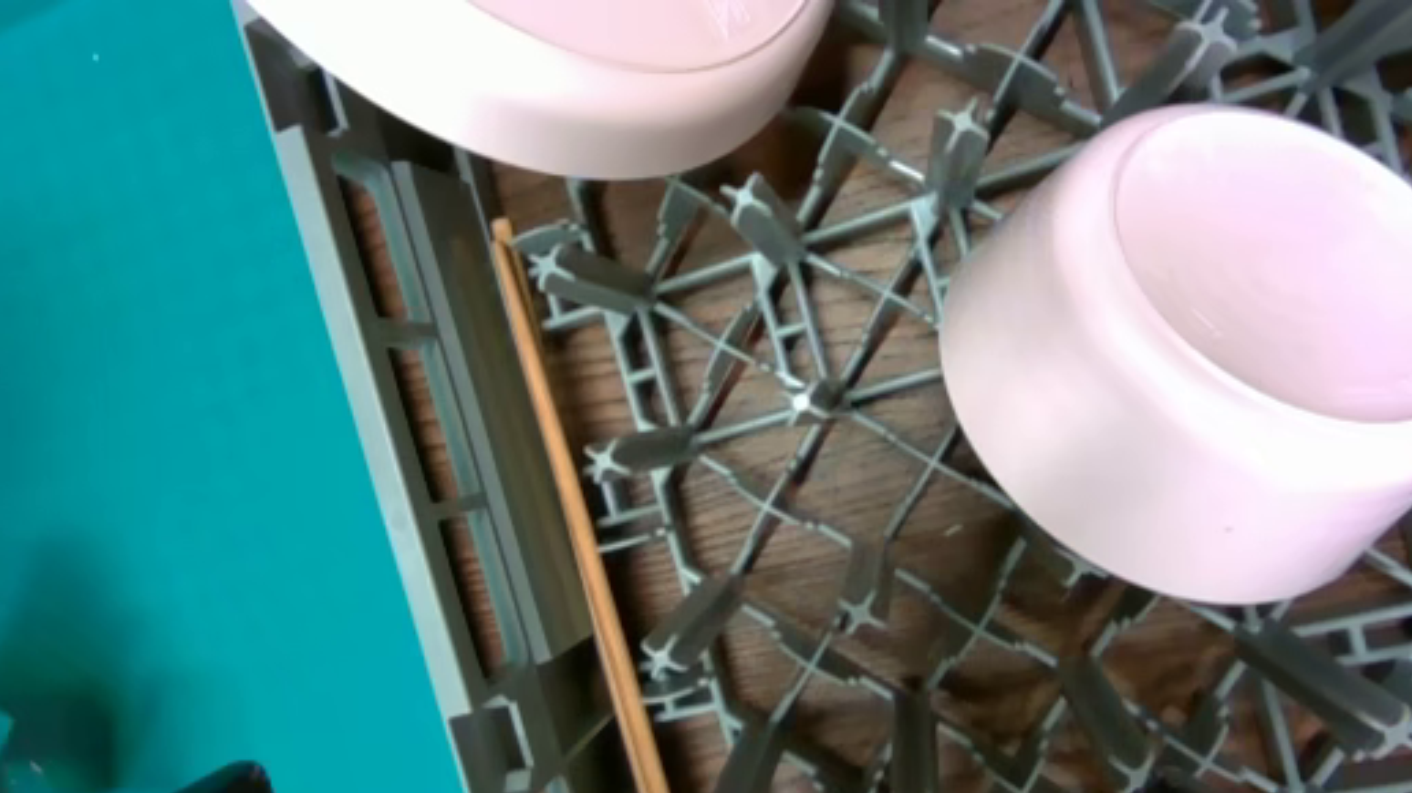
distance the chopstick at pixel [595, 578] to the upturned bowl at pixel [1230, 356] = 196 mm
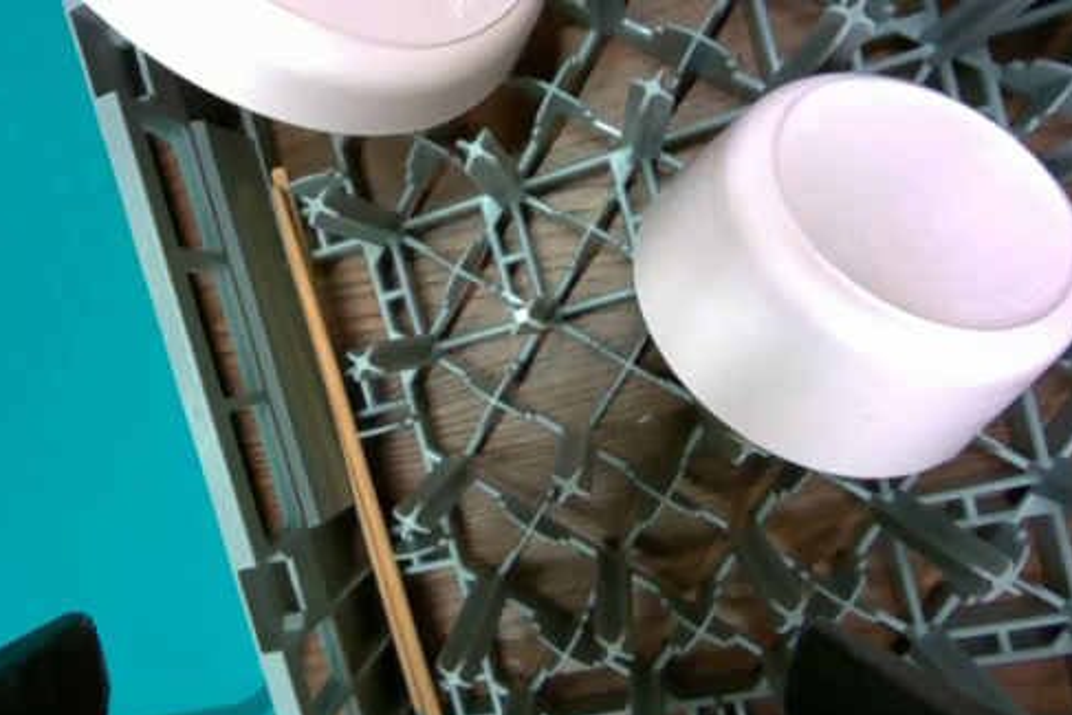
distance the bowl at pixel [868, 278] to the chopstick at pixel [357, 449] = 194 mm
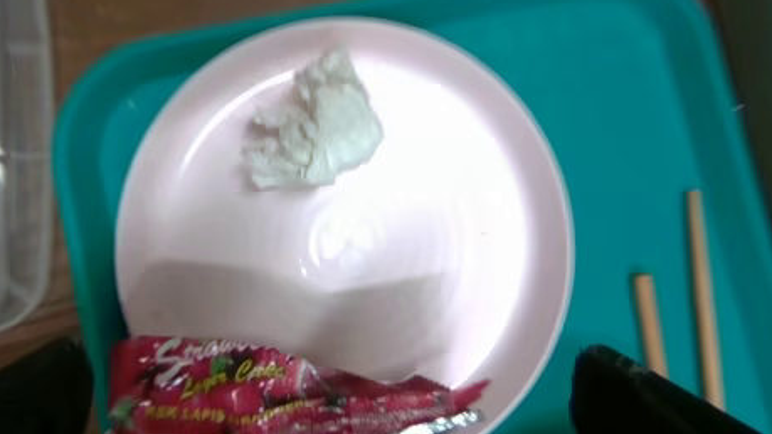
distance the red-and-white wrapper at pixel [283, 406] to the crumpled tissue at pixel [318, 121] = 110 mm
